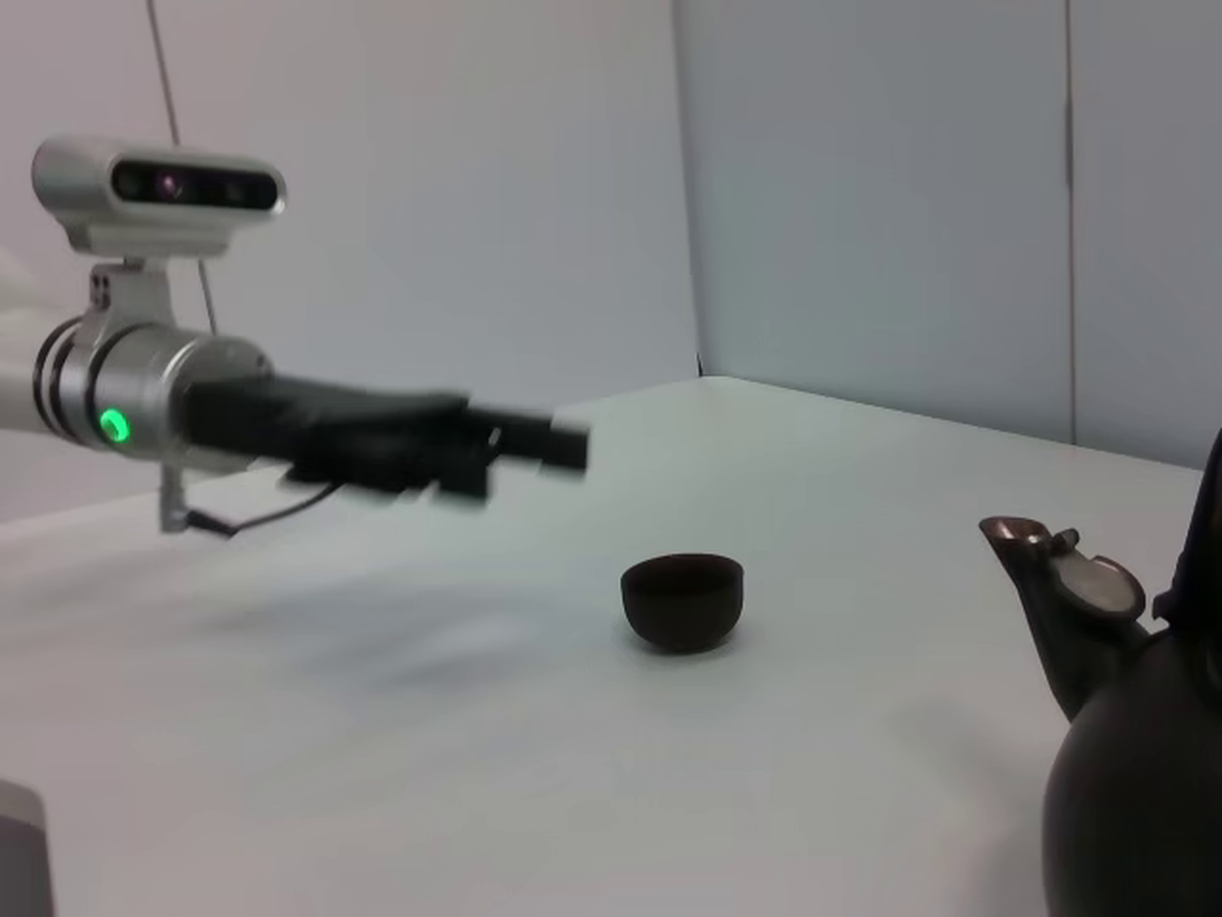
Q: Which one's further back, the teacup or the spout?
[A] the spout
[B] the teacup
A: [B]
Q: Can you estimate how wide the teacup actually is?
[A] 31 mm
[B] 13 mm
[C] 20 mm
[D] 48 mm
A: [D]
